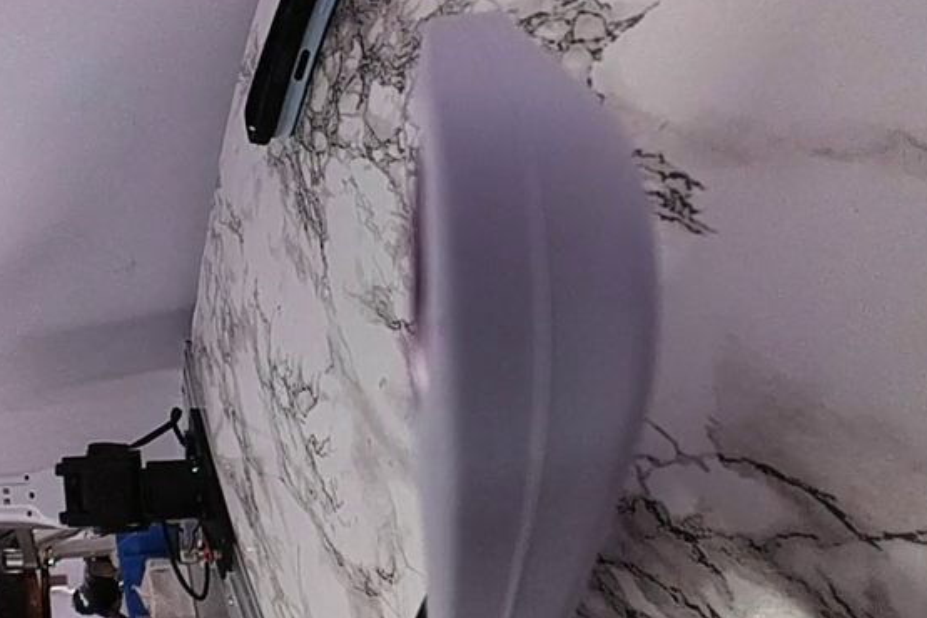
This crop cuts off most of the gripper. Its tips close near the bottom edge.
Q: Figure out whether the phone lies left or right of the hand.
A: left
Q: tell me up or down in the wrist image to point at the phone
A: up
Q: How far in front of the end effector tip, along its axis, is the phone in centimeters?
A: 27.6 centimeters
